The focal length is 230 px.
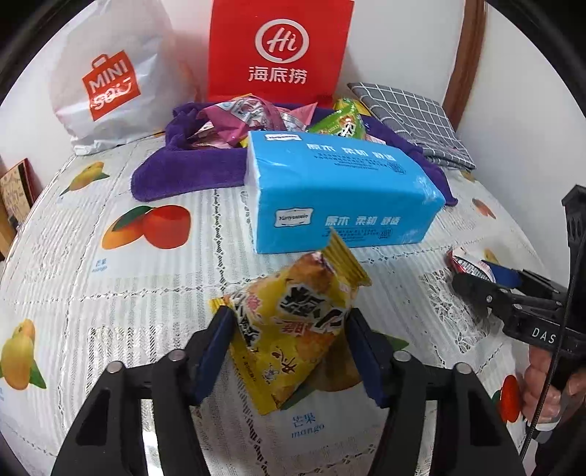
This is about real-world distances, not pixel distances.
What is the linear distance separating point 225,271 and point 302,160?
0.085 m

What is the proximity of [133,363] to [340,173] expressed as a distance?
0.537 feet

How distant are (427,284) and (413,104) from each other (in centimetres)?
51.4

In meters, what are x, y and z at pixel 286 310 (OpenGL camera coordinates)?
(-0.001, -0.023, -0.092)

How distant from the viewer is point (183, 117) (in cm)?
21.6

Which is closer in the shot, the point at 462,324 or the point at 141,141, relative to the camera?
the point at 462,324

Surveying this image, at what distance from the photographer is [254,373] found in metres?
0.099

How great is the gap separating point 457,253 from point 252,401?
22.6cm

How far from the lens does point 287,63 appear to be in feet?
0.869

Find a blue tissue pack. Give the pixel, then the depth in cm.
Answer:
[336,194], 12.9 cm

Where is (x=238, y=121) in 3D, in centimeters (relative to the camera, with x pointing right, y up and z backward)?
(-4.7, 12.5, -18.3)

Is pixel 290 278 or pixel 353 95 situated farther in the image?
pixel 353 95

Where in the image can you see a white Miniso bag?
(109, 77)

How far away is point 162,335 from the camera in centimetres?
10.7

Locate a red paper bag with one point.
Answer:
(278, 51)

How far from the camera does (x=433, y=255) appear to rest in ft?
0.590

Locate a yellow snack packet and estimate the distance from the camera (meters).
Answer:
(293, 330), 0.095 meters

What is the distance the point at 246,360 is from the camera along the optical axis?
10.1 cm

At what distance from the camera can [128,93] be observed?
19.5 cm

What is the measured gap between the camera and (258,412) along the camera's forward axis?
0.088 meters

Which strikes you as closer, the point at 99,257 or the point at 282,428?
the point at 282,428
